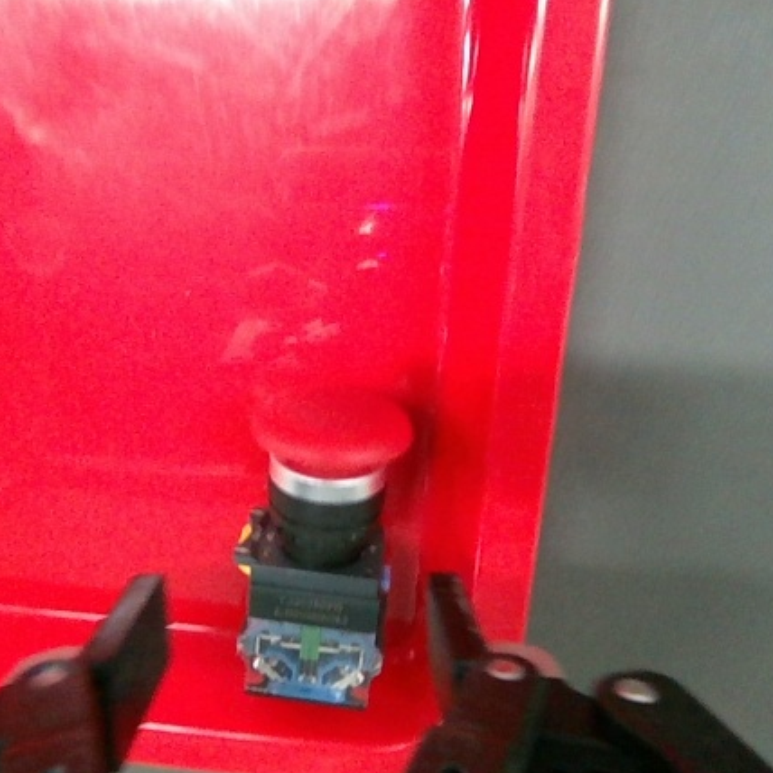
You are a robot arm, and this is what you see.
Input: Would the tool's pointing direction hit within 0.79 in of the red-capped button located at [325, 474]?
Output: No
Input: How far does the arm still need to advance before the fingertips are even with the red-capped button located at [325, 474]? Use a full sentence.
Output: Along where the gripper points, the separation between its tips and the red-capped button located at [325, 474] is 8 mm.
